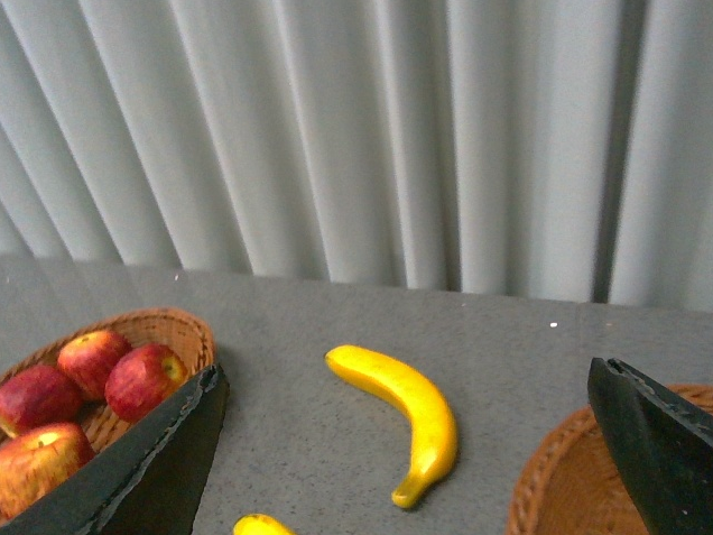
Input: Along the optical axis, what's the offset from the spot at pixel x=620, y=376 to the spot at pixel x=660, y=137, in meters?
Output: The range offset of the spot at pixel x=660, y=137 beyond the spot at pixel x=620, y=376 is 0.343 meters.
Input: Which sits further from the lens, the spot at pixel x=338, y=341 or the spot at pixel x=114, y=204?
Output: As for the spot at pixel x=114, y=204 and the spot at pixel x=338, y=341, the farther away is the spot at pixel x=114, y=204.
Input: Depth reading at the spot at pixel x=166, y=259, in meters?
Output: The spot at pixel x=166, y=259 lies at roughly 0.809 meters from the camera.
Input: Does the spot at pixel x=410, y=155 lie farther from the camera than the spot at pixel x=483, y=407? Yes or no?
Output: yes
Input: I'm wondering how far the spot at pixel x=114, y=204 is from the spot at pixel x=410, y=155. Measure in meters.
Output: The actual distance between the spot at pixel x=410, y=155 and the spot at pixel x=114, y=204 is close to 0.527 meters.
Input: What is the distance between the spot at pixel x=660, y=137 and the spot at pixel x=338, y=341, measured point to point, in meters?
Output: The distance separating the spot at pixel x=660, y=137 and the spot at pixel x=338, y=341 is roughly 0.403 meters.
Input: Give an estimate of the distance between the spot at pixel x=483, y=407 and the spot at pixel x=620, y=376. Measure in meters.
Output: Straight-line distance, the spot at pixel x=483, y=407 to the spot at pixel x=620, y=376: 0.351 meters.
